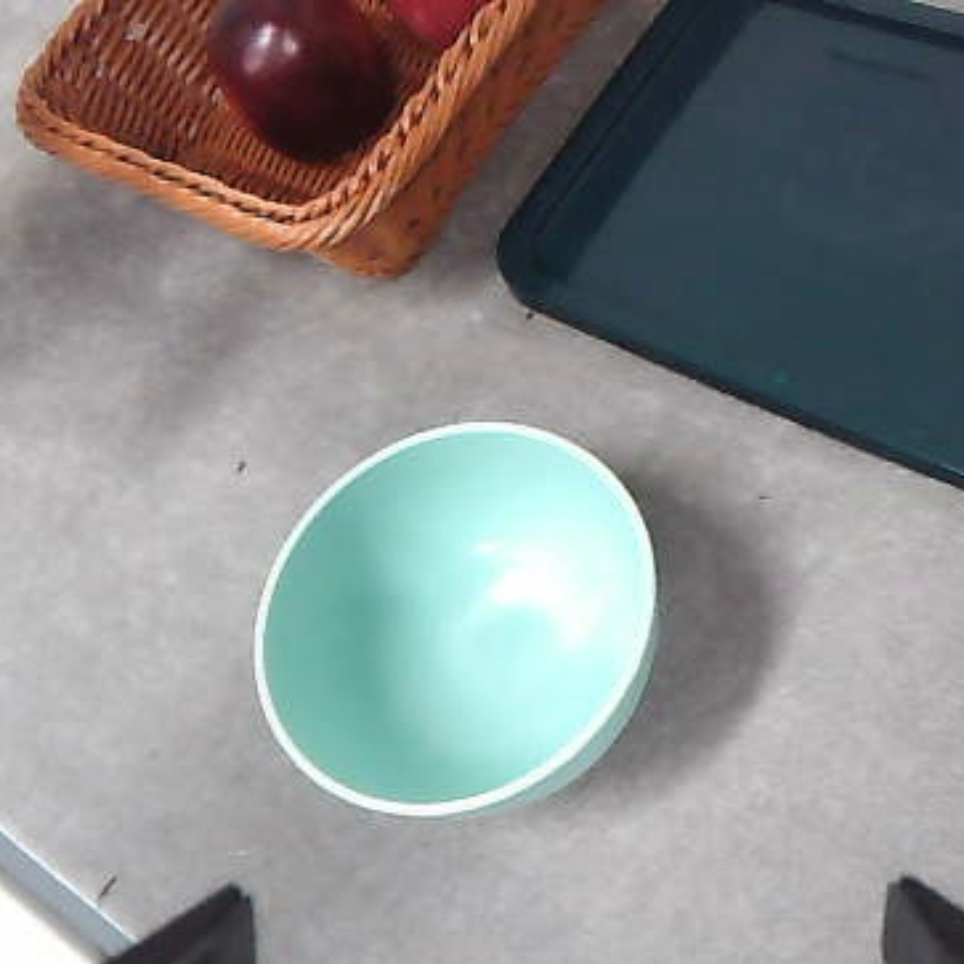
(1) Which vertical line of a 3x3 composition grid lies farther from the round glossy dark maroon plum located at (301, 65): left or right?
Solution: right
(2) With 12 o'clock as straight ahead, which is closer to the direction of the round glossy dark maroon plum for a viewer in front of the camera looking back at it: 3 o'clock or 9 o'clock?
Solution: 3 o'clock
